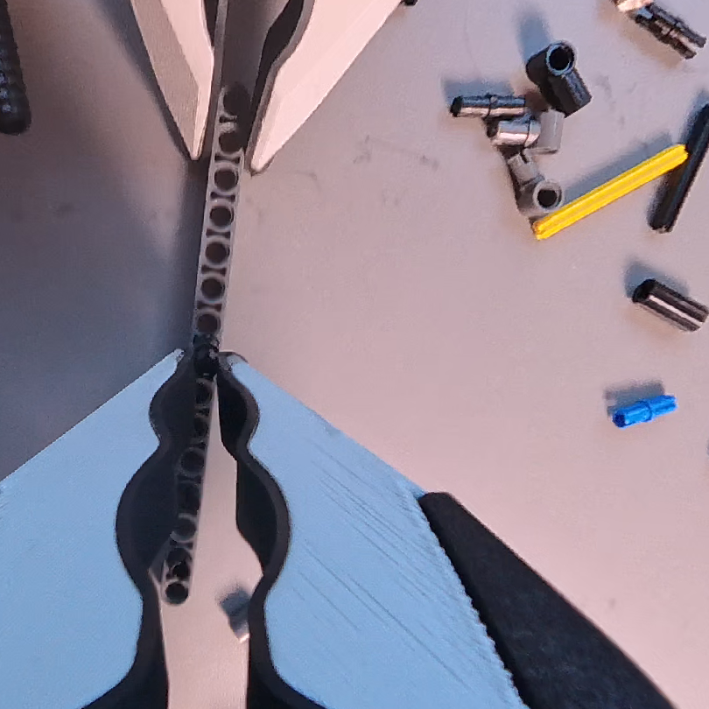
Please determine how far apart the surface at [316, 597] and the surface at [470, 247] are. (Unit: centimeters)

About 12.2 cm.

Please compute the straight-line distance between the surface at [633, 236] and the surface at [419, 347]. (Unit: centimeters)

approx 6.0 cm

Depth to the surface at [419, 347], please. (Unit: centimeters)

Roughly 18.2 cm.

